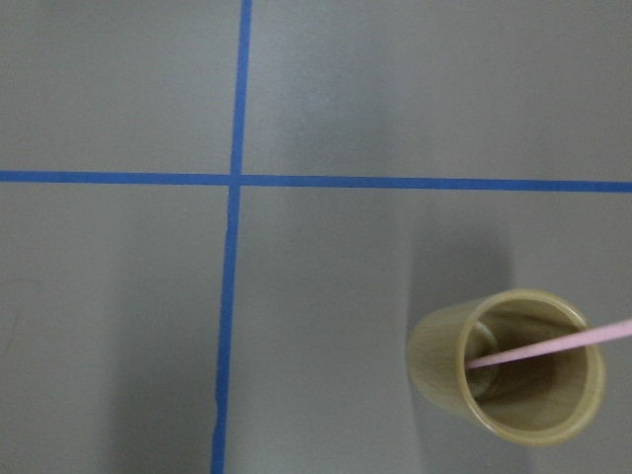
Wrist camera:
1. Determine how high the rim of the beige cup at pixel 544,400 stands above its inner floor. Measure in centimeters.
12.2
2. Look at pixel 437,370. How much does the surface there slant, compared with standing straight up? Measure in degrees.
0
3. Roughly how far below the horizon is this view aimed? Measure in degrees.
78
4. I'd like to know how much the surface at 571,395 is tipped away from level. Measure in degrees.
89
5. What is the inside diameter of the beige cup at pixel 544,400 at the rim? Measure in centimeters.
7.4
